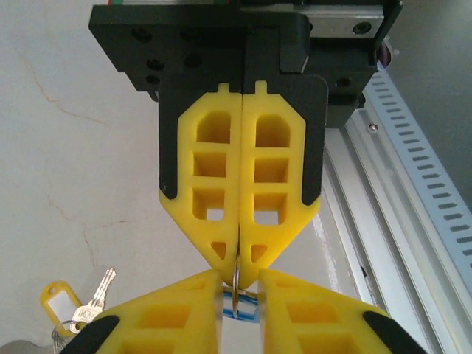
Q1. If the slotted metal rail at pixel column 420, row 192 were stacked directly on top of the blue tag at pixel column 247, row 306, which way would the slotted metal rail at pixel column 420, row 192 have to shift sideways in the image: left or right?
A1. Left

Q2. Which half of the frame is the worse place to drop a tool that must not touch the yellow-tagged key at pixel column 59, row 302, right or left?
A2. Left

Q3. Which direction, left or right, must x grow across the image so that the blue tag at pixel column 247, row 306 gets a smaller x than the slotted metal rail at pixel column 420, row 192?
A3. Right

Q4. If an ultrasonic sensor beside the lens pinged both, which echo would return first: the blue tag at pixel column 247, row 306 or the yellow-tagged key at pixel column 59, row 302?
A4. The blue tag

Q5. If this photo were printed on thin paper and viewed from the back against a light, which side would the yellow-tagged key at pixel column 59, row 302 be on, right or left?
A5. Right

